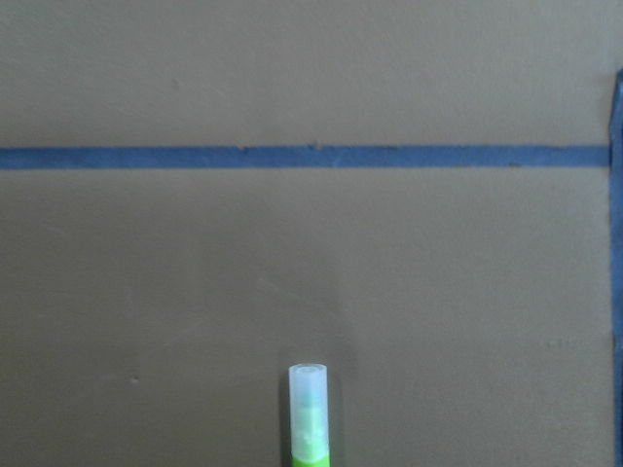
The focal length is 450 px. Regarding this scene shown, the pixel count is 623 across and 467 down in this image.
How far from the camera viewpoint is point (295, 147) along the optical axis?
0.199 metres

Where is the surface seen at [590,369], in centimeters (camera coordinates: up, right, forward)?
(-5.8, 12.2, 19.8)

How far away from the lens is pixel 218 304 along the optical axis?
198 millimetres

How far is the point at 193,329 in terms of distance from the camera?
0.197 metres

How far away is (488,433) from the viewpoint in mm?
197

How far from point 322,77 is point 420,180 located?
0.063m

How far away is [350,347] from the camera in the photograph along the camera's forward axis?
19.8 centimetres

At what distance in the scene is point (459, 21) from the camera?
0.660 ft

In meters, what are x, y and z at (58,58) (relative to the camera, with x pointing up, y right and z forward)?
(0.078, -0.112, 0.199)

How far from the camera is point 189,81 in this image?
19.9cm

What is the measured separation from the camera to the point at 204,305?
7.78 inches

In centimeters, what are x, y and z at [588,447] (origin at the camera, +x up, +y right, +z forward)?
(-9.3, 12.1, 19.7)

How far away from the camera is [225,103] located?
0.654ft

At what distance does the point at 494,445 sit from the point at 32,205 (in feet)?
0.745

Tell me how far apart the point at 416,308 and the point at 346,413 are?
0.055 metres

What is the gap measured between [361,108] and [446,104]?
3.8 centimetres

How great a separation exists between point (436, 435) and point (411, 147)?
126 millimetres

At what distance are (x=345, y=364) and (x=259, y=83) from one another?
0.129 m
